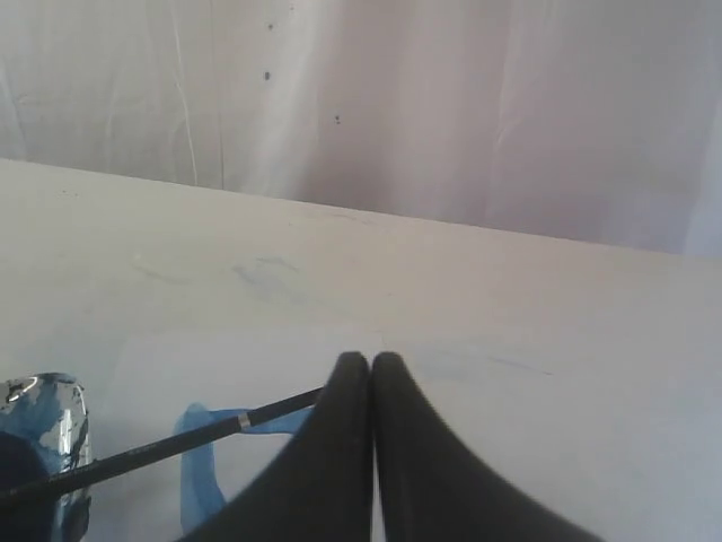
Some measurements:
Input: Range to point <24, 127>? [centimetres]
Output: 94.8 centimetres
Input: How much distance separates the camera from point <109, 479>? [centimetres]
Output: 34.3 centimetres
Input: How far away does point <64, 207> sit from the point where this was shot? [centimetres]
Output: 70.9 centimetres
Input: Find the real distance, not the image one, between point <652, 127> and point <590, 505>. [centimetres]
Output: 49.7 centimetres
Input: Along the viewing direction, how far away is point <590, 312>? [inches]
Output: 20.9 inches
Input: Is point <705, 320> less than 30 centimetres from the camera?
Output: nope
